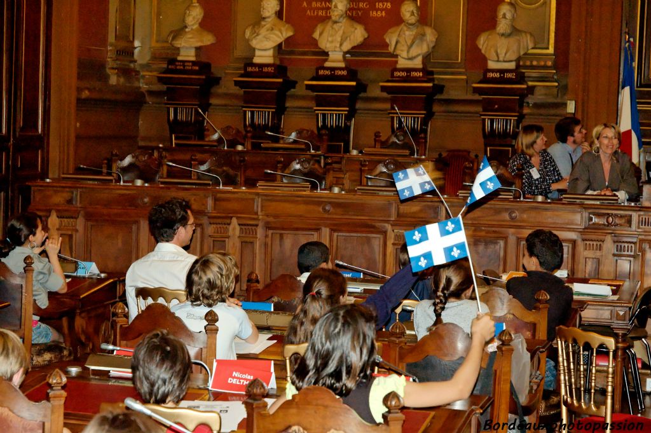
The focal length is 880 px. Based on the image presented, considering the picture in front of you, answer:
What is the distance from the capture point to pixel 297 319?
2990mm

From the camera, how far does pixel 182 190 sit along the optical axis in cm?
698

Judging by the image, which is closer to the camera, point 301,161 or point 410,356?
point 410,356

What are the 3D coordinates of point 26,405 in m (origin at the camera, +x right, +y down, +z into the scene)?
(-0.72, 0.45, 2.12)

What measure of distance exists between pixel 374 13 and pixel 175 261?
6909 millimetres

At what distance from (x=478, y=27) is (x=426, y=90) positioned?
1.12 meters

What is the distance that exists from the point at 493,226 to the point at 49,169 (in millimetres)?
4821

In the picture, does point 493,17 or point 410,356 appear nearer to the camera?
point 410,356

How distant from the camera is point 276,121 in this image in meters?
10.5

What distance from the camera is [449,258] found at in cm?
323

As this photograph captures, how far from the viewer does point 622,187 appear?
22.5 feet

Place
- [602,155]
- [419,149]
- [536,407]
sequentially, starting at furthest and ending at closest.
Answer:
[419,149]
[602,155]
[536,407]

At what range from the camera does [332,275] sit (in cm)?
322

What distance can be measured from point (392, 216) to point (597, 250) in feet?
5.01

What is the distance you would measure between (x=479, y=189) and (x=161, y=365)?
225cm

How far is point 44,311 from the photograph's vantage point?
462cm

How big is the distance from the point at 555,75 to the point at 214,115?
4168mm

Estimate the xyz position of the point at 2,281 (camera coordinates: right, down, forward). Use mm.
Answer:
(-1575, 316, 4309)

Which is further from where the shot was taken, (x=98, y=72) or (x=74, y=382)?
(x=98, y=72)

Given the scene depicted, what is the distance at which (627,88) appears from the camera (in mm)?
8883

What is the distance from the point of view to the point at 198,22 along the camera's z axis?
1068 centimetres

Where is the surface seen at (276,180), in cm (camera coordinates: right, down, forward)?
(-50, -36, 897)

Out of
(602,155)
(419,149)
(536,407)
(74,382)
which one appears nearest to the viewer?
(74,382)
